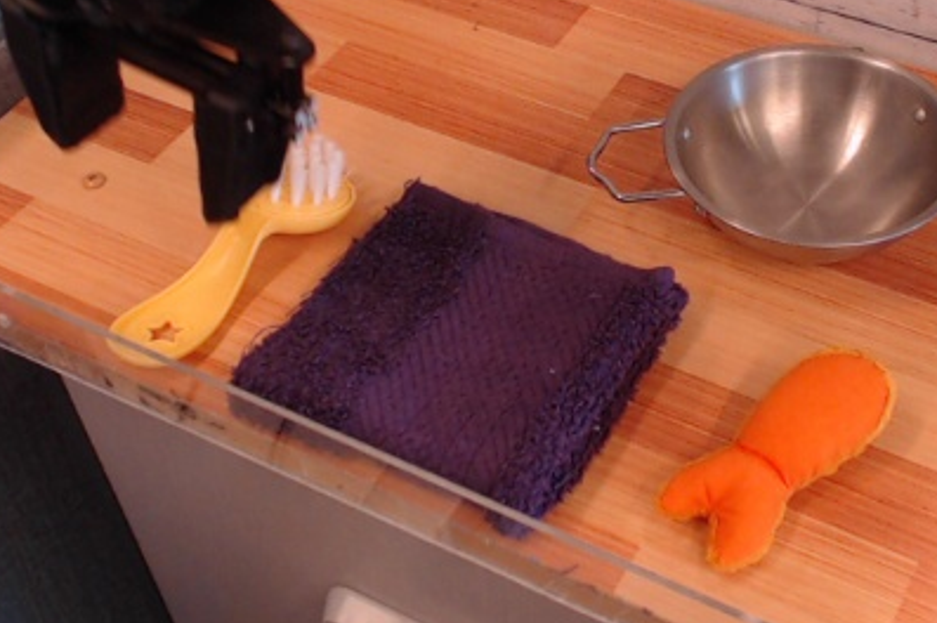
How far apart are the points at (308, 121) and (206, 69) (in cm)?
3.0
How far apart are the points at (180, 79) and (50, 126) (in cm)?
5.3
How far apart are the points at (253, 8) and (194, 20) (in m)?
0.016
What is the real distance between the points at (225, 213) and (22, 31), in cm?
7.3
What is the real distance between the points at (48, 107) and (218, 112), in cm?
6.8
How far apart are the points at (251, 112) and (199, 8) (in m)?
0.029
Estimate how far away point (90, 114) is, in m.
0.424
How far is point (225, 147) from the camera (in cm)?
38.0
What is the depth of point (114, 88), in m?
0.430
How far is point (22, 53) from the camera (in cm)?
39.6
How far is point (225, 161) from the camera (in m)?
0.384
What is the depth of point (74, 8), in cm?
39.1
